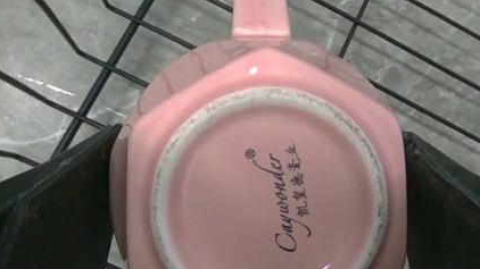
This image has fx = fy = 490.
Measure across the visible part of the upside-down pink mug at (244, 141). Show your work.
Physical span: about 6.9 cm
Opposite edges: (151, 83), (406, 243)
Span in pixels = sqrt((406 - 151)^2 + (243 - 83)^2) = 301 px
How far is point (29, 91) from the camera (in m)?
0.24
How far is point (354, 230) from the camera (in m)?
0.10
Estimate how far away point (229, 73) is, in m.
0.11
